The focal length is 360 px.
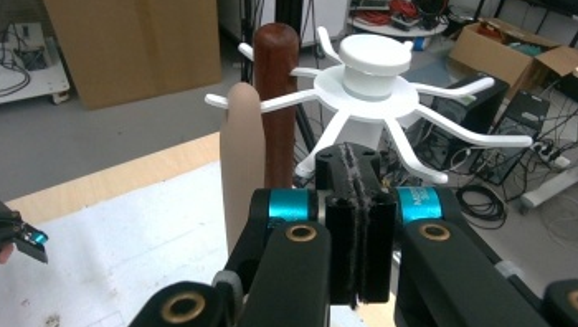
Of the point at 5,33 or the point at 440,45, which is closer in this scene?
the point at 5,33

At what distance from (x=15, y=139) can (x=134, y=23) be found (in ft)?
2.420

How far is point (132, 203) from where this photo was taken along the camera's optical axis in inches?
24.35

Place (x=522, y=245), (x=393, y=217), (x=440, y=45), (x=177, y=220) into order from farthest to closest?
(x=440, y=45) > (x=522, y=245) > (x=177, y=220) > (x=393, y=217)

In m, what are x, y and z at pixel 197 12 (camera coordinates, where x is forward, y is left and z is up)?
(1.805, 0.454, 0.754)

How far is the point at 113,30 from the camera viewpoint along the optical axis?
167.7cm

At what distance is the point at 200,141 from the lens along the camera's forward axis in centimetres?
77.1

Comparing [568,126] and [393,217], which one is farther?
[568,126]

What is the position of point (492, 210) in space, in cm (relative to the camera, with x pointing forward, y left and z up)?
(149.2, -87.5, -20.2)

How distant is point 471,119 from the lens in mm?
1497

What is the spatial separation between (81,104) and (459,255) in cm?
212.0

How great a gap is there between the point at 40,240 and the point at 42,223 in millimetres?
191

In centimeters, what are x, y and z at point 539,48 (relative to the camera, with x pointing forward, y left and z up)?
(211.2, -154.1, 70.8)

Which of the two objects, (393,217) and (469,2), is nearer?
(393,217)

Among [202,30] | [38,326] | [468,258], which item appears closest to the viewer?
[468,258]

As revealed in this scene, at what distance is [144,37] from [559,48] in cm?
236.2

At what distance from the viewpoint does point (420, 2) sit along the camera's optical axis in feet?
9.085

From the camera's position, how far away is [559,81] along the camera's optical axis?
228.0 cm

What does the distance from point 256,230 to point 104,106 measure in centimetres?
203.5

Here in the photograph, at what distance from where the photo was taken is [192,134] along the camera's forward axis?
5.729ft

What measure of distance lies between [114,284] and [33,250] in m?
0.125

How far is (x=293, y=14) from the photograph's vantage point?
1.353m

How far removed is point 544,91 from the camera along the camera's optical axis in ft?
7.491
